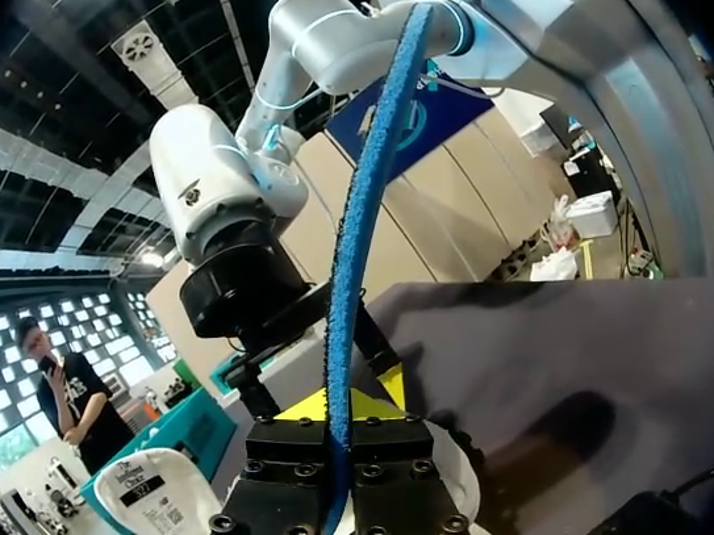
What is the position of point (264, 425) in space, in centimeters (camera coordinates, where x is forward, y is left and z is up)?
(7.6, 3.0, -5.1)

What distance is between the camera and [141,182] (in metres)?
4.377

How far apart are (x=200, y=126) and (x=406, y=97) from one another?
25.7cm

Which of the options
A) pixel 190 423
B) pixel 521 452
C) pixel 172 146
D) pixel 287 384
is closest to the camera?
pixel 521 452

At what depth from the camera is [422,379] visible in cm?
33.4

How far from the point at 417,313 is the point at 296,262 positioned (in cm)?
170.5

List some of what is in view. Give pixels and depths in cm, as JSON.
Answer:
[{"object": "insole", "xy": [363, 225], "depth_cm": 7.2}]

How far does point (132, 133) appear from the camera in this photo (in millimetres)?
3342

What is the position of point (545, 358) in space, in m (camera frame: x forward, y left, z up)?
(0.212, -0.182, -0.083)

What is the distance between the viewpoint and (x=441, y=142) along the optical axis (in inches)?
65.23

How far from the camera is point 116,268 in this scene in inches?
210.76

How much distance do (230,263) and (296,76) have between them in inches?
15.67

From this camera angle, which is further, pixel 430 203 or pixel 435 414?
pixel 430 203

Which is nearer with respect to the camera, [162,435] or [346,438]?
[346,438]

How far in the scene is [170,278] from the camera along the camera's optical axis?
7.004ft

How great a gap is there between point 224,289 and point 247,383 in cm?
9.9

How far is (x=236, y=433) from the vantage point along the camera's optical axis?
1.792 feet

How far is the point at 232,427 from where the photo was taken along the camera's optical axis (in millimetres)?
567
